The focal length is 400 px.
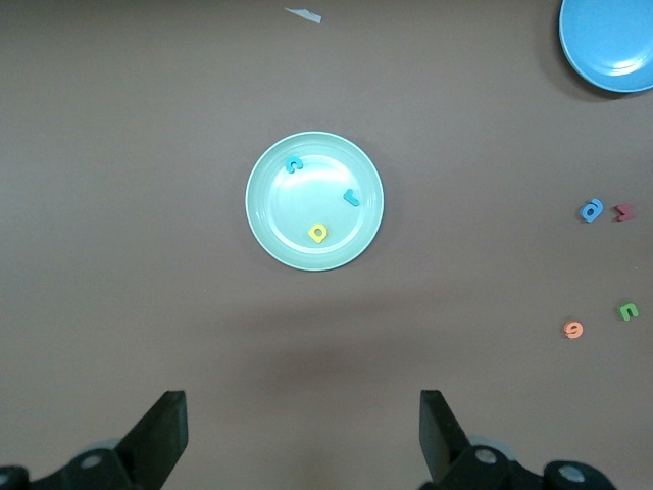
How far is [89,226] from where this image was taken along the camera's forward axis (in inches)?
23.24

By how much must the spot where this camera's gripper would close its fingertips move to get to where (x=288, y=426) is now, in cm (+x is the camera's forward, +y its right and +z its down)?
(45.5, -5.5, 21.6)

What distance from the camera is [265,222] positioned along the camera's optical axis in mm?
578

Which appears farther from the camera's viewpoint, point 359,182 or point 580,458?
point 580,458

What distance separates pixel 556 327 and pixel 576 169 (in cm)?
24.1

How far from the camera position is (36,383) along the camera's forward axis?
0.61 meters

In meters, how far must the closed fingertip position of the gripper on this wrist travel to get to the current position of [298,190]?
0.44

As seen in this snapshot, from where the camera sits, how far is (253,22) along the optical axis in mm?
565

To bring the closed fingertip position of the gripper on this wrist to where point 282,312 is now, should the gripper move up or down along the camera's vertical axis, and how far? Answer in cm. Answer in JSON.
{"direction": "down", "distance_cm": 3.4}

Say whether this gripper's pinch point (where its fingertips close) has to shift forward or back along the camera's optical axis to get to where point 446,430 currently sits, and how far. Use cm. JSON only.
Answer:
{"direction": "back", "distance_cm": 4.6}

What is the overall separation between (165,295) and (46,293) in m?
0.18

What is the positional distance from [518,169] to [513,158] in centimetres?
1.8

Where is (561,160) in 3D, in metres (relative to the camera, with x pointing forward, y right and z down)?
(0.586, 0.346, -0.132)

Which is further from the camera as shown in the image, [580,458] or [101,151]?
[580,458]

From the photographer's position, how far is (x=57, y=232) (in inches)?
23.25

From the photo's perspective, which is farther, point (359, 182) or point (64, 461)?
point (64, 461)

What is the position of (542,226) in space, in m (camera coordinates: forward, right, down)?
(0.594, 0.321, -0.035)

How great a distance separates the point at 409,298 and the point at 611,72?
1.447 feet

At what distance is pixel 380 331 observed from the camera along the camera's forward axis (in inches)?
23.89

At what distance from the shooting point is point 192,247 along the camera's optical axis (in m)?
0.59

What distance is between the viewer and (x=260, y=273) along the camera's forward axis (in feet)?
1.96

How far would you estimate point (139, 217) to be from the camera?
58.9 cm

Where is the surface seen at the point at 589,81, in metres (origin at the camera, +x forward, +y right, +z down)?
(0.557, 0.369, -0.239)

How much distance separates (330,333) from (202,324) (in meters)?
0.20

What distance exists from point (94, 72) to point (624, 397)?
94.8 cm
